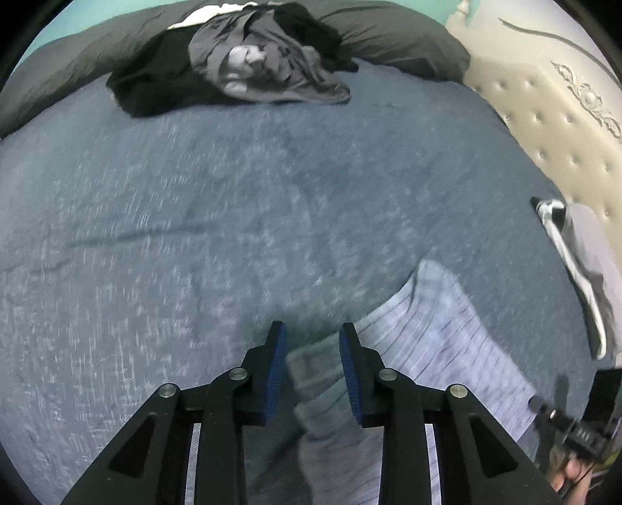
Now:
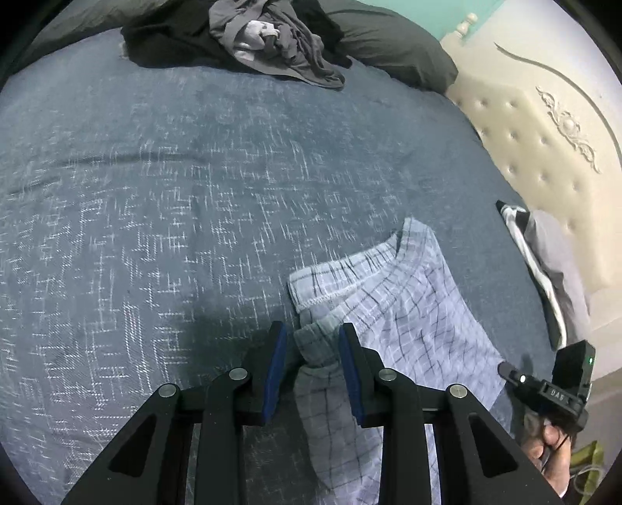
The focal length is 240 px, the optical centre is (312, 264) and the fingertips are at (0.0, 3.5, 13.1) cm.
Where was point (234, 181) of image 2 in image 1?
[232, 250]
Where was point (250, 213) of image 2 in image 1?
[250, 285]
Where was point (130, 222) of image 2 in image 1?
[139, 308]
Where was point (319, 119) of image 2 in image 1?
[323, 146]
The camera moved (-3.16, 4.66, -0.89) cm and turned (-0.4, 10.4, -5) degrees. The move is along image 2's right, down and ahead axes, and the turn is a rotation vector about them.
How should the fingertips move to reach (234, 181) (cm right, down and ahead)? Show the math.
Same point in image 1: (232, 250)
Lens distortion: too large to triangulate
Depth by eye: about 17.3 cm
Right of the camera: about -6.1 cm
Down from the camera: about -6.5 cm
From the fingertips = (right, down, depth) - fingertips = (-6.1, -6.5, 17.3) - (0.0, 3.5, 13.1) = (-6.1, -10.0, 4.2) cm
If I closed now, would that point be between the fingertips? no
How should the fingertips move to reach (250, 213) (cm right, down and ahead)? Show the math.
Same point in image 1: (250, 285)
Lens distortion: small
Without the rotation = (250, 285) rotated by (0.4, -10.4, 5) degrees = (199, 277)
Parallax in y = 277 - 213 = 64 px
Pixels from centre = 277 - 264 = 13 px
Depth = (focal length * move down - pixels from centre * move ahead) / parallax = (240 * 4.66 - 13 * (-0.89)) / 64 = (1118.4 - (-11.57)) / 64 = 1129.97 / 64 = 17.7 cm
Right of the camera: about -4.7 cm
Down from the camera: about -4.0 cm
From the fingertips = (right, down, depth) - fingertips = (-4.7, -4.0, 17.7) - (0.0, 3.5, 13.1) = (-4.7, -7.5, 4.6) cm
If I closed now, would that point be between the fingertips? no
